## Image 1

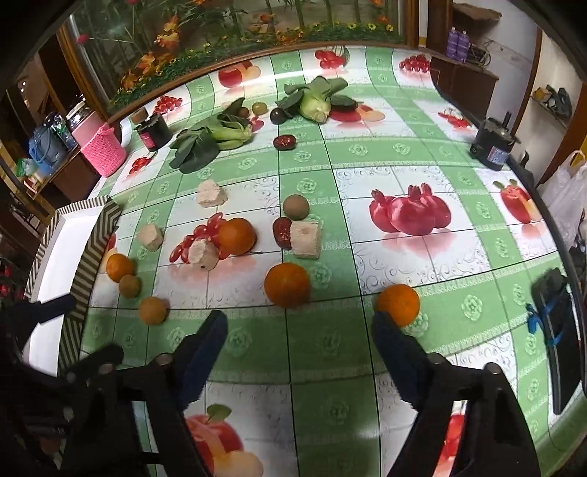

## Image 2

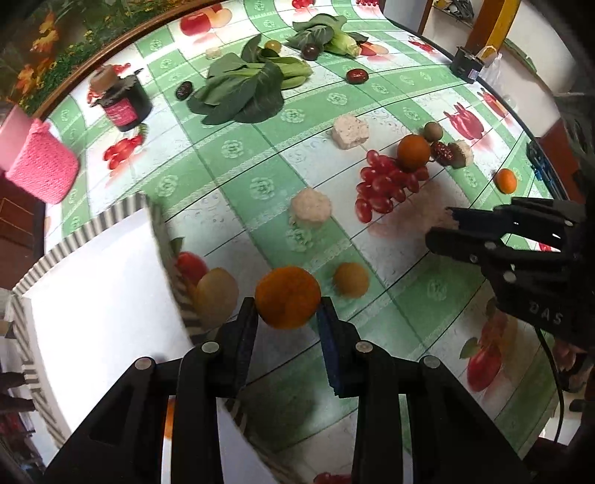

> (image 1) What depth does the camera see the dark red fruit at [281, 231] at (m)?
Looks like 0.184 m.
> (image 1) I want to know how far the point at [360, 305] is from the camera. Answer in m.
0.161 m.
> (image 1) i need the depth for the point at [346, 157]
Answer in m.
That's 0.240 m.
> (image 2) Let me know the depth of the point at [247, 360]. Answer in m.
It's about 0.084 m away.
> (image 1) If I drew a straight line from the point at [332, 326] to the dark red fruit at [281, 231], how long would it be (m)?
Looks like 0.085 m.
